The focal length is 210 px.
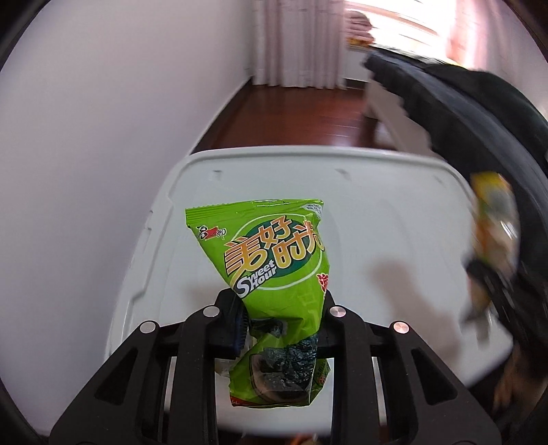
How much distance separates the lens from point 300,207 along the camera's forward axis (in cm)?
10.5

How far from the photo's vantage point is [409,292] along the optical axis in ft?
0.721

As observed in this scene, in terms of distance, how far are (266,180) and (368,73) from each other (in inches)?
78.23

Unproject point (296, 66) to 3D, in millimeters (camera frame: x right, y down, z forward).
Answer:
(183, -1348, 1446)

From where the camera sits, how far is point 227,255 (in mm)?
88

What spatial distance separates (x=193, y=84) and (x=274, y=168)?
0.813 meters

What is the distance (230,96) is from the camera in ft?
4.210

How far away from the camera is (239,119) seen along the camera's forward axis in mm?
1284

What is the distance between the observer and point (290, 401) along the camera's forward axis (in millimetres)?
62

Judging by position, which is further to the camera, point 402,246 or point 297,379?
point 402,246

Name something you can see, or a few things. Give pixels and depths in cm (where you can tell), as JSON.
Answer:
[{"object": "green snack bag", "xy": [271, 267], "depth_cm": 8.1}, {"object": "white box lid", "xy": [377, 192], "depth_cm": 32.2}, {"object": "drink pouch", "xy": [497, 219]}]

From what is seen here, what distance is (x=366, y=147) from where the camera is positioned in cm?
104.9

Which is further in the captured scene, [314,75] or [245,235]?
[314,75]

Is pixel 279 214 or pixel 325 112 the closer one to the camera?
pixel 279 214

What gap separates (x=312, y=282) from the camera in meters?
0.078

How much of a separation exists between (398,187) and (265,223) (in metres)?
0.328

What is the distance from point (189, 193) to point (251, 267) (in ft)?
0.979

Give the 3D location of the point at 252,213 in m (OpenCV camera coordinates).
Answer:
(-0.011, -0.005, 0.102)
